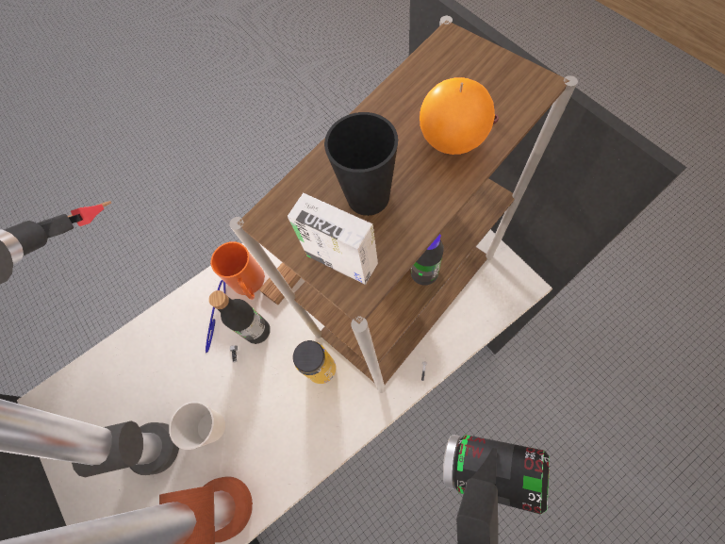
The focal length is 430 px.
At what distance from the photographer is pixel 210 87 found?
2.451m

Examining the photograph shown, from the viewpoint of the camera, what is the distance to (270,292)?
97.0 centimetres

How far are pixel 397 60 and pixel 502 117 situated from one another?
7.065 feet

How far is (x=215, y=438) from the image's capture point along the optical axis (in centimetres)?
86.0

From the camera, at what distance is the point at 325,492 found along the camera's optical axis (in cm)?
162.4

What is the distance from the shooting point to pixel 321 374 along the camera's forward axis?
32.48 inches

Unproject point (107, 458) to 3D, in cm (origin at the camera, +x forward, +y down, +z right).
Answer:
(70.9, 30.8, -42.0)

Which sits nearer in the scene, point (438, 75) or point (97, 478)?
point (438, 75)

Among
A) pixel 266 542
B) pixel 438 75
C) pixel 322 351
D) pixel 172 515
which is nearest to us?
pixel 438 75

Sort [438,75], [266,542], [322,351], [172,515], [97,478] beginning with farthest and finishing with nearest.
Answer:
[266,542]
[97,478]
[322,351]
[172,515]
[438,75]

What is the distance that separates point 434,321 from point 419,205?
514 mm

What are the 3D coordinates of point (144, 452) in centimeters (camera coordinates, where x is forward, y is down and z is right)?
(80.4, 33.6, -40.7)

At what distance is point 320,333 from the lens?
0.932m

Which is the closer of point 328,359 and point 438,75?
point 438,75

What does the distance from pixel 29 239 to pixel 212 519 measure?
0.533 metres

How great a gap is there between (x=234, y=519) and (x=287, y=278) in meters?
0.484

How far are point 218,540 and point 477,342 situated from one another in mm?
627

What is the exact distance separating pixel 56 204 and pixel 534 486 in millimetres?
2558

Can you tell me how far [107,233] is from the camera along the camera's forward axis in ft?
7.013

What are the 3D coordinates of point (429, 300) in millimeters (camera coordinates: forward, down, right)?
(692, 45, 107)

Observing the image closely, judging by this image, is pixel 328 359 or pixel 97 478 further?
pixel 97 478

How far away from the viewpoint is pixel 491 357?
1.759 metres

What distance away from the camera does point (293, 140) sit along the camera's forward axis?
88.85 inches
